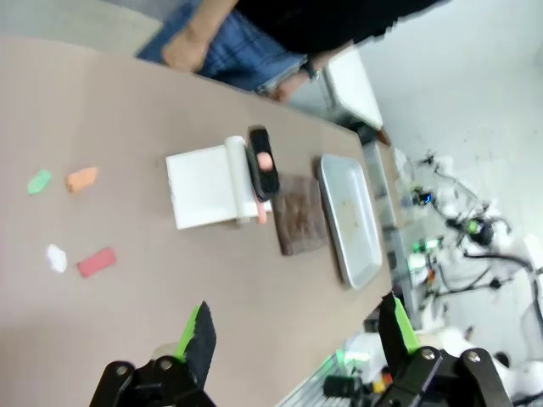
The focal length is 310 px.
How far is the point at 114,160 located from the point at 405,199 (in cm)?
203.8

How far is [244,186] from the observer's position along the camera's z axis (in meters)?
0.392

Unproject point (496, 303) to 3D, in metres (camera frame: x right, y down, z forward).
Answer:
(2.588, 1.089, 2.754)

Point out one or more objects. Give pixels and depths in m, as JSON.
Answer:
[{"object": "table", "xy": [128, 110], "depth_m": 0.375}]

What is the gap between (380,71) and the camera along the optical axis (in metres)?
3.153

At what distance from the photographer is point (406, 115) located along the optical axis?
129.27 inches

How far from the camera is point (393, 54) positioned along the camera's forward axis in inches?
112.17

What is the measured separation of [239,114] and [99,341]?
455 mm

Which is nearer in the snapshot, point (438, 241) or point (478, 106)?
point (438, 241)

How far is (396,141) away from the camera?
3.392m

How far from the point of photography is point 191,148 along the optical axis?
0.455 meters

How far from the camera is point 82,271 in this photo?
28.7cm

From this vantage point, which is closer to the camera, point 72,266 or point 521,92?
point 72,266

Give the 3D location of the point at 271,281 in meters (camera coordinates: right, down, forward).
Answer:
(0.001, 0.130, 0.535)

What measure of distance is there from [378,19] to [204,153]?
0.474m

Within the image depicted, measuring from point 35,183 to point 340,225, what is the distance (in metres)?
0.697

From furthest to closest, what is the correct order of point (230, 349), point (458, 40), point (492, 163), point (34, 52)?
point (492, 163)
point (458, 40)
point (230, 349)
point (34, 52)

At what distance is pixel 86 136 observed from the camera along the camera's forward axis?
32.1cm
